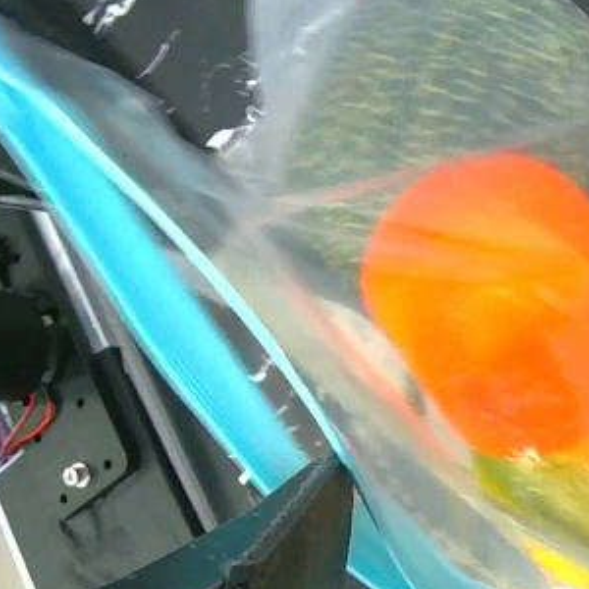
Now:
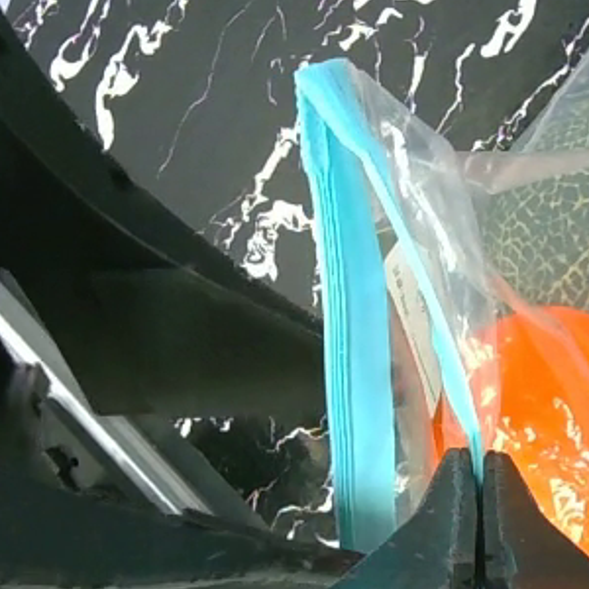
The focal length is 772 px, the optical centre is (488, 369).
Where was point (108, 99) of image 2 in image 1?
out of view
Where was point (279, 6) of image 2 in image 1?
out of view
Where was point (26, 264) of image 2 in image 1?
moved
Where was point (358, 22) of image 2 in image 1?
out of view
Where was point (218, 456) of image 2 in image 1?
hidden
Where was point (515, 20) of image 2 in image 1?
out of view
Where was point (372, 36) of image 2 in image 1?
out of view
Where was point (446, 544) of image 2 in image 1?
on the gripper
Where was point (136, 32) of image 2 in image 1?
out of view
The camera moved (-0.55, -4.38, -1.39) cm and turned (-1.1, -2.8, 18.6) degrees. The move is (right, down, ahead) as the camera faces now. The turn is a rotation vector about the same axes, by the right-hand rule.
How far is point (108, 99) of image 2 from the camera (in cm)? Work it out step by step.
In image 1: out of view, so can't triangulate
Depth by eye ≈ 44.2 cm
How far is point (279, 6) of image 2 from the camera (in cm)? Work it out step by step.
In image 1: out of view, so can't triangulate
Depth by eye ≈ 38.9 cm
